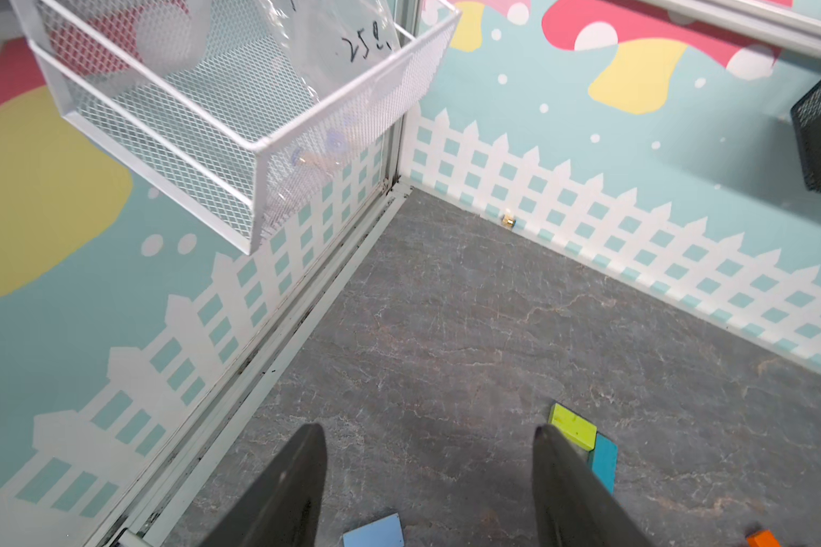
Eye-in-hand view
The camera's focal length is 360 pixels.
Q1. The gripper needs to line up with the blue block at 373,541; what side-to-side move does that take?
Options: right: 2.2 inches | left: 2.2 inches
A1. left: 2.2 inches

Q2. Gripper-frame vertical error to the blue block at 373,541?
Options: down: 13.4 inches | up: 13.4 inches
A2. down: 13.4 inches

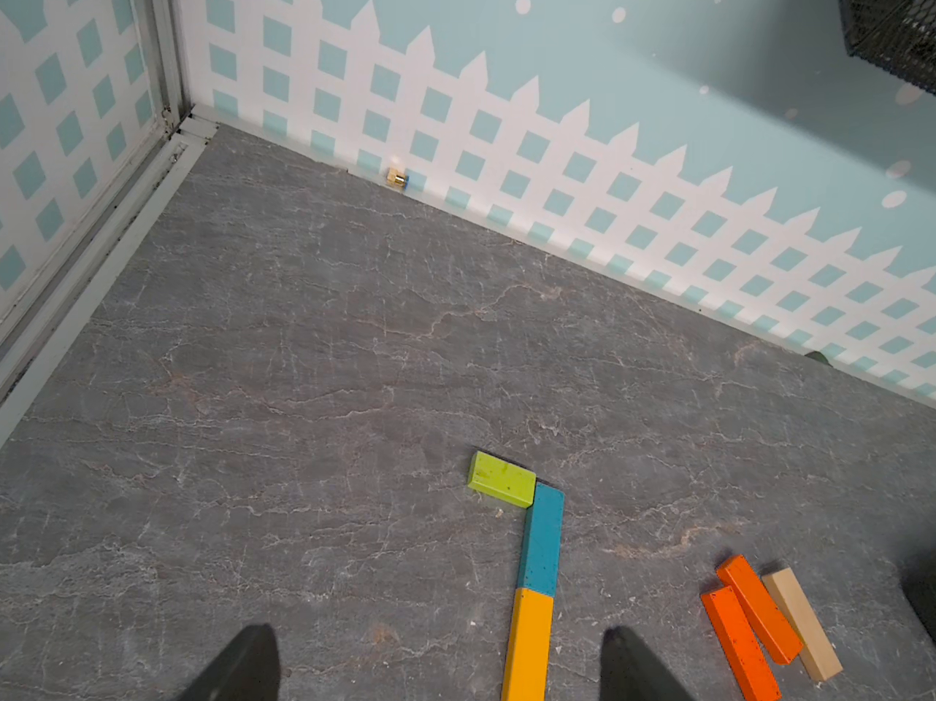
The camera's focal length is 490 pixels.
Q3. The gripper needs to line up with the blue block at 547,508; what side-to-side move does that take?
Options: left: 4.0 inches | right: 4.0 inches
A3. right: 4.0 inches

